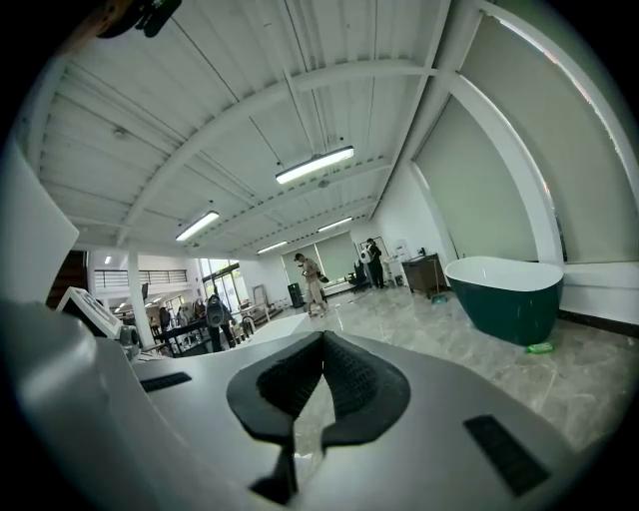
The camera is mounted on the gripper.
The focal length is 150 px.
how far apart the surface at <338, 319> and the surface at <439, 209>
Approximately 3.02 m.
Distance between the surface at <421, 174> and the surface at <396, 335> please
roughly 2.86 m
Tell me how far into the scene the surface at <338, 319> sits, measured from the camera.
The surface at <338, 319> sits about 3.19 m away.
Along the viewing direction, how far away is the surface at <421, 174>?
Around 2.39 m.
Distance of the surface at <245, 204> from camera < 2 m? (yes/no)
no
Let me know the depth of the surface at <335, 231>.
Estimated at 4.78 m.
